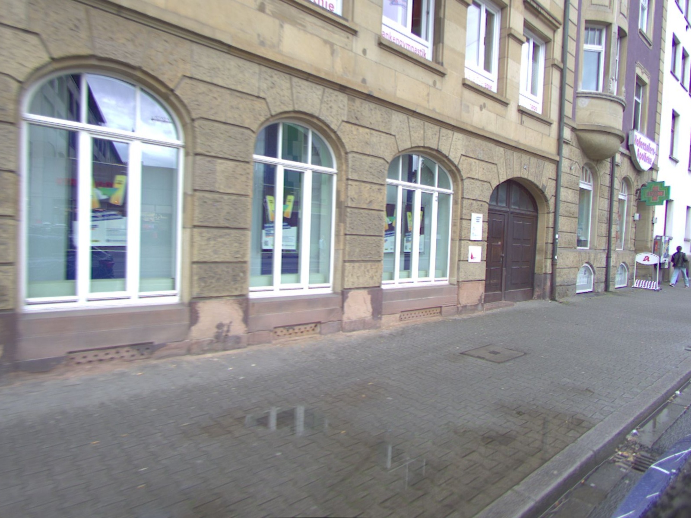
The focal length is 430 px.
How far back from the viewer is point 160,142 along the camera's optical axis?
14.8 ft

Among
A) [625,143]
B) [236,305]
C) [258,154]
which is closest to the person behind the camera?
[236,305]

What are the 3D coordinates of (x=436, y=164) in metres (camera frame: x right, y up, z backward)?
(1.68, 1.70, -8.06)

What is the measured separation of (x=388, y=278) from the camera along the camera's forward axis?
7.23 metres

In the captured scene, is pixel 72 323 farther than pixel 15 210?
Yes

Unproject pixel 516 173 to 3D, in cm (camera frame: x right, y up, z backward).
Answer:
(373, 181, -960)

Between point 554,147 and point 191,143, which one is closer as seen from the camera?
point 191,143

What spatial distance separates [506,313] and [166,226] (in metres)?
6.62

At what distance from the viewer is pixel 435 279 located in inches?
318

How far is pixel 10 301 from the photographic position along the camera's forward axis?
3.52 metres

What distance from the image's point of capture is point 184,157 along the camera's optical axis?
4.73 meters

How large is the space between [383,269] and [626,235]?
40.3ft

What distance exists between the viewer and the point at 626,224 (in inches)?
622

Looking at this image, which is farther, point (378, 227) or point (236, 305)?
point (378, 227)

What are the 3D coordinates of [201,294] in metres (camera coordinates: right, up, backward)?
(-1.61, -0.38, -4.70)

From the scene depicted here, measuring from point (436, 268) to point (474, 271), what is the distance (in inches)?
32.0

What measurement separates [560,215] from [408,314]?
5993 millimetres

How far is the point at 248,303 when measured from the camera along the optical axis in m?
5.13

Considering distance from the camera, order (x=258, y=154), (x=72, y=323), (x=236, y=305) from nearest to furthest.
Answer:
(x=72, y=323) → (x=236, y=305) → (x=258, y=154)

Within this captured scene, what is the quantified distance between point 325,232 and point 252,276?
1486 mm

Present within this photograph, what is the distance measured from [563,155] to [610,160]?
371cm

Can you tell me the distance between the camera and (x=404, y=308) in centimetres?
722

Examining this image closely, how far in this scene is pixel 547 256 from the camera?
1111 cm
